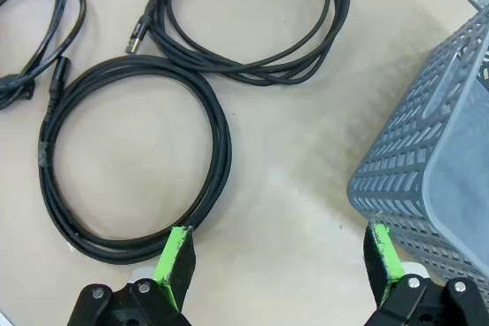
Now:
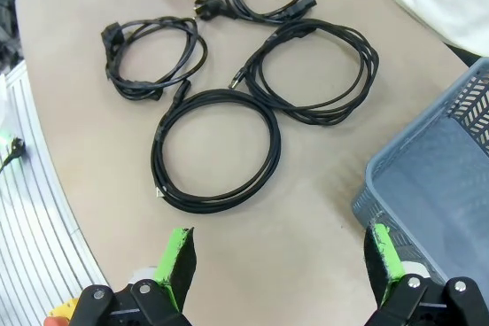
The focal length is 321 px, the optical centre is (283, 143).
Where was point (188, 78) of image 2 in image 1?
[63, 53]
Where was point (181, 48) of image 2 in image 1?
[49, 9]
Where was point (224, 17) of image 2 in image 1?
out of view
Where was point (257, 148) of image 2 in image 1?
[194, 139]
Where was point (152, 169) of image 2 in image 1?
[51, 214]
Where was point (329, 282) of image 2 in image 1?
[340, 300]
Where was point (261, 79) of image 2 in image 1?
[175, 28]
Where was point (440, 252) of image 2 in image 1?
[459, 223]
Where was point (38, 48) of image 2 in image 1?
out of view
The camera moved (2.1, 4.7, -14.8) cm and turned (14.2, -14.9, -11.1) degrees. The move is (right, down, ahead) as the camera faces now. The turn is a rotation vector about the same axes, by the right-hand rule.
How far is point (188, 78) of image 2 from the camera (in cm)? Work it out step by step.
Same point in image 1: (63, 53)
Lens distortion: too large to triangulate
Estimated depth ≈ 43.8 cm
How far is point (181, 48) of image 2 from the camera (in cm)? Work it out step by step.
Same point in image 1: (49, 9)
Lens distortion: too large to triangulate
Estimated depth ≈ 45.9 cm
